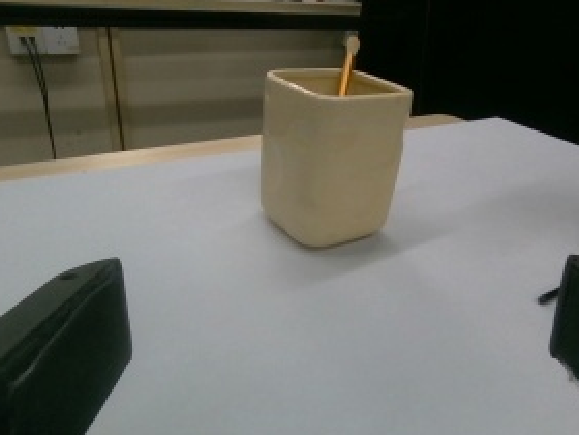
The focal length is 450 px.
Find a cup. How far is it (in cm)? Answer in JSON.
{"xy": [329, 133], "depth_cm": 27.3}
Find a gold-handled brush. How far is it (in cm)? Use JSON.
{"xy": [352, 44], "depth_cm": 33.7}
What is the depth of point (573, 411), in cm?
21.8
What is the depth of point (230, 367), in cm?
22.5
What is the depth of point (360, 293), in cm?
28.6
